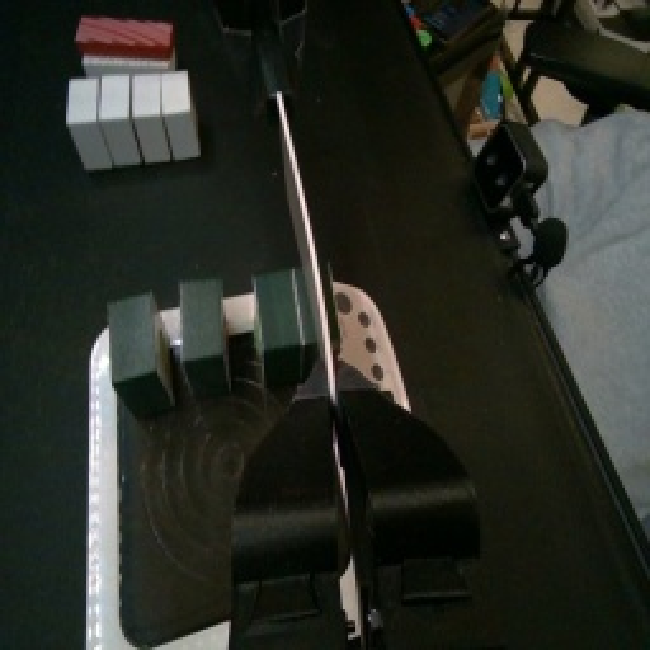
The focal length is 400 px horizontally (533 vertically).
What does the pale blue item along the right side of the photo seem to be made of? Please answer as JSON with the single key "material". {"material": "fabric"}
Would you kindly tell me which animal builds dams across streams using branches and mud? The beaver
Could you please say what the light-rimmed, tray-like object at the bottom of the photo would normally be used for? Holding or carrying things
depth of the spot at pixel x=204, y=336
Answer in inches. Digits only. 7.9
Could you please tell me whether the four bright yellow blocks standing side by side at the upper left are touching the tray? The four blocks standing side by side at the upper left are white, not yellow, and they are not touching the tray.
If I'm looking through this camera, how far away is the spot at pixel x=191, y=483? Answer in inches. Digits only. 8.3
